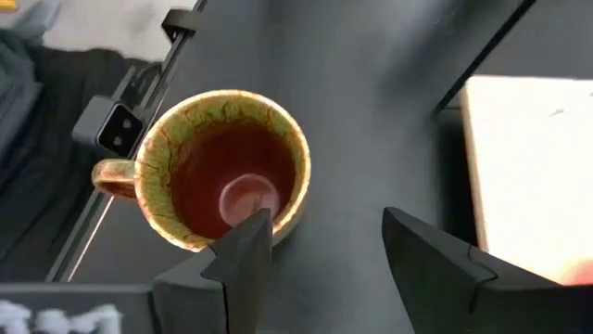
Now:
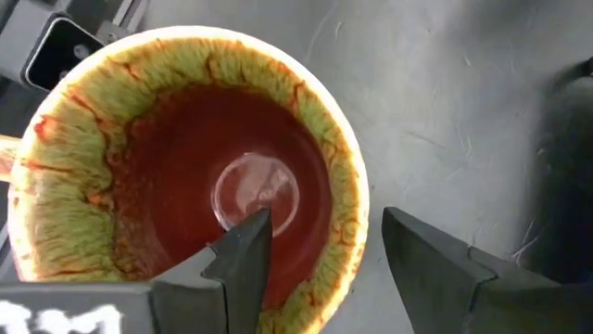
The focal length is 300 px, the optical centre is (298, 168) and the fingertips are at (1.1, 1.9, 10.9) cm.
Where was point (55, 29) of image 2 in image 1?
[114, 111]
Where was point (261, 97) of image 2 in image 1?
[250, 125]
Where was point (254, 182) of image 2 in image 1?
[250, 195]
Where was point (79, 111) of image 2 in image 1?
[162, 137]
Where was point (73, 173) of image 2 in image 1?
[157, 170]
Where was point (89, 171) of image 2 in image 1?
[163, 171]
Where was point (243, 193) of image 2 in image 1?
[242, 203]
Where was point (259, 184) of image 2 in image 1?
[254, 196]
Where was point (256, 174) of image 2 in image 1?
[250, 189]
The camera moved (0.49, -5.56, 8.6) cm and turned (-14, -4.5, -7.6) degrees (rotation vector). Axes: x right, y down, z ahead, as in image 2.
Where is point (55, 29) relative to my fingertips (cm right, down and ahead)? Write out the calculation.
Same point in image 1: (114, 111)
Lens distortion: small
Without the rotation = (114, 111) rotated by (14, 4.5, 7.6) degrees = (145, 10)
Disparity in x = 145 - 55 = 90 px
Pixels from centre = 145 - 298 = -153 px
Depth = (focal length * move right - pixels from centre * move ahead) / disparity = (300 * 0.49 - (-153) * 8.6) / 90 = (147 - (-1315.8)) / 90 = 1462.8 / 90 = 16.3 cm
Right of the camera ~ -13.4 cm
Down from the camera ~ -7.6 cm
Offset = (right, down, depth) - fingertips = (-13.4, -7.6, 16.3) - (1.1, 1.9, 10.9) = (-14.5, -9.5, 5.4) cm
Between the fingers? no
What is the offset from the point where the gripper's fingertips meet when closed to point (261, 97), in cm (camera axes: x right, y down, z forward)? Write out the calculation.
Same point in image 1: (250, 125)
Lens distortion: small
Without the rotation = (250, 125) rotated by (14, 4.5, 7.6) degrees = (283, 42)
Disparity in y = 42 - 97 = -55 px
Pixels from centre = 42 - 168 = -126 px
Depth = (focal length * move down - pixels from centre * move ahead) / disparity = (300 * (-5.56) - (-126) * 8.6) / (-55) = (-1668 - (-1083.6)) / (-55) = -584.4 / (-55) = 10.6 cm
Right of the camera = (x - centre x) * depth / focal length = (261 - 298) * 10.6 / 300 = -1.3 cm
Down from the camera = (y - centre y) * depth / focal length = (97 - 168) * 10.6 / 300 = -2.5 cm
Offset = (right, down, depth) - fingertips = (-1.3, -2.5, 10.6) - (1.1, 1.9, 10.9) = (-2.4, -4.4, -0.3) cm
Between the fingers? no
